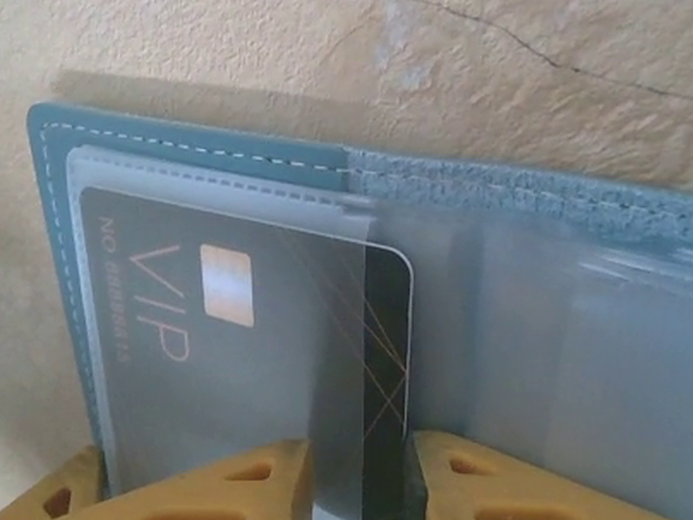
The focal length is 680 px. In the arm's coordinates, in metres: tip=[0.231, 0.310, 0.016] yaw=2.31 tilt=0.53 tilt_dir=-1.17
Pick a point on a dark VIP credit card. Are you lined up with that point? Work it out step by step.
Dark VIP credit card: pixel (388, 330)
Going straight down, the gripper lands at: (362, 466)
Error right in the image ≈ 0.005 m
Error up in the image ≈ 0.023 m
Image right, in the arm's axes = (cos(yaw), sin(yaw)) = (cos(2.31), sin(2.31)) = (-0.674, 0.739)
Image up, in the arm's axes = (-sin(yaw), cos(yaw)) = (-0.739, -0.674)
Move = error right × image right + error up × image up = 0.005 × (-0.674, 0.739) + 0.023 × (-0.739, -0.674) = (-0.020, -0.012) m
Target = tip + move = (0.231, 0.310) + (-0.020, -0.012) = (0.211, 0.298) m
Length of the move = √((-0.020)² + (-0.012)²) = 0.023 m
Lined up (within 0.02 m)? 0.023 ≥ 0.02, so no
